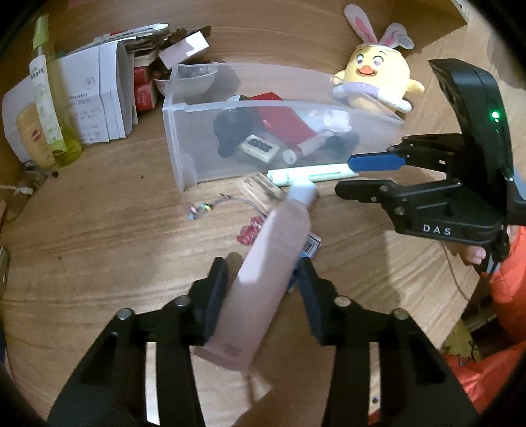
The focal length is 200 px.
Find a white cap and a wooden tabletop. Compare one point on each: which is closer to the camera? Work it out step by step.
White cap: pixel (303, 190), depth ≈ 16.2 cm
Wooden tabletop: pixel (98, 236), depth ≈ 12.5 cm
Depths: 12.5 < 16.2
Answer: wooden tabletop
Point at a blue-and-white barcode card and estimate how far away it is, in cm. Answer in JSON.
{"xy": [311, 245], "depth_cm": 14.2}
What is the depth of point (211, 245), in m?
0.140
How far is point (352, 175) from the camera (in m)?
0.208
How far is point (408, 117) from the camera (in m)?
0.349
